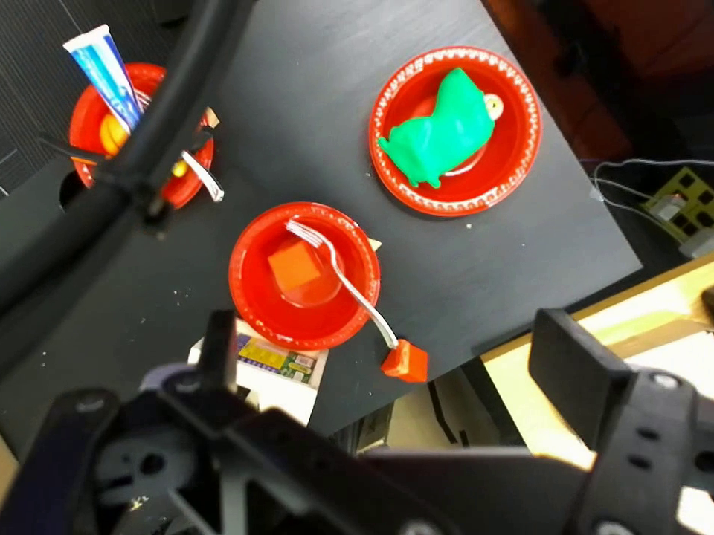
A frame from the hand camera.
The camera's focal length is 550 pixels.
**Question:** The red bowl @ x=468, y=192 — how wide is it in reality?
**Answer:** 7 in

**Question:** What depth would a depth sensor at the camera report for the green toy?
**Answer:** 23 in

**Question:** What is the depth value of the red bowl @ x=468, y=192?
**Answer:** 24 in

